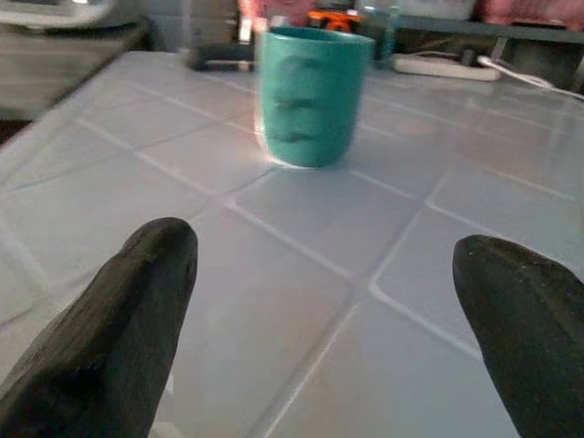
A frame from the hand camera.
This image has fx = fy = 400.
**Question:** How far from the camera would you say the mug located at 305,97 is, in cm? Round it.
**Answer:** 25 centimeters

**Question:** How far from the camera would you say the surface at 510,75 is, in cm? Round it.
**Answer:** 71 centimeters

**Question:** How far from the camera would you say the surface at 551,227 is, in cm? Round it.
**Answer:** 26 centimeters

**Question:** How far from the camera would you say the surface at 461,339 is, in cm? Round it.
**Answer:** 17 centimeters

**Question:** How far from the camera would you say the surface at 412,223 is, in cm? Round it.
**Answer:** 25 centimeters

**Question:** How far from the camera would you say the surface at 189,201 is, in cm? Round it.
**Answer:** 25 centimeters

